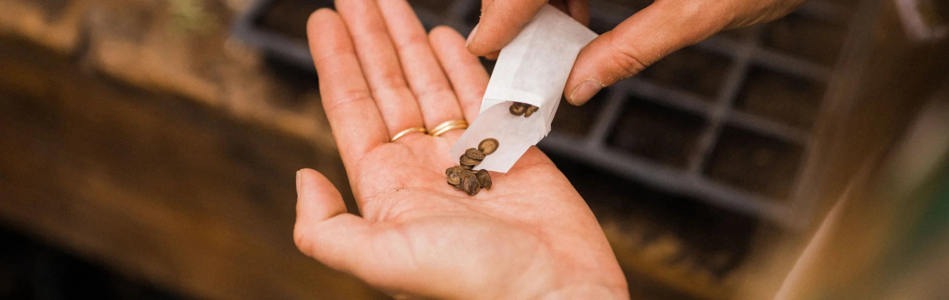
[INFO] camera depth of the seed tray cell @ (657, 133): 36.0 cm.
